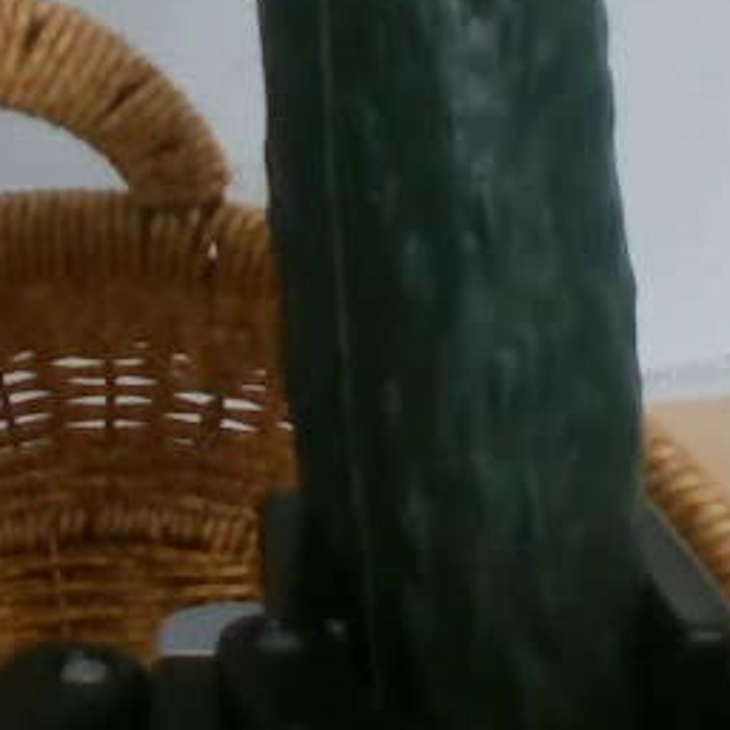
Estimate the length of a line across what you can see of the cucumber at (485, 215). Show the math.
True span ≈ 2.9 cm
Edge pixels: (274, 238), (620, 202)
Span in pixels = √((620 − 274)² + (238 − 202)²) = 348 px
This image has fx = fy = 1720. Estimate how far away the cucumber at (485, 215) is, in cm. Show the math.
Depth = focal length × true span ÷ span in pixels = 1720 × 2.9 ÷ 348 = 14.3 cm
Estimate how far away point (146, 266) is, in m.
0.304
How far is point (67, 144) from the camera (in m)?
0.396
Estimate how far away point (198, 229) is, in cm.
29.3
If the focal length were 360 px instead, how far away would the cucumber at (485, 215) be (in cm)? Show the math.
Depth = focal length × true span ÷ span in pixels = 360 × 2.9 ÷ 348 = 3.0 cm
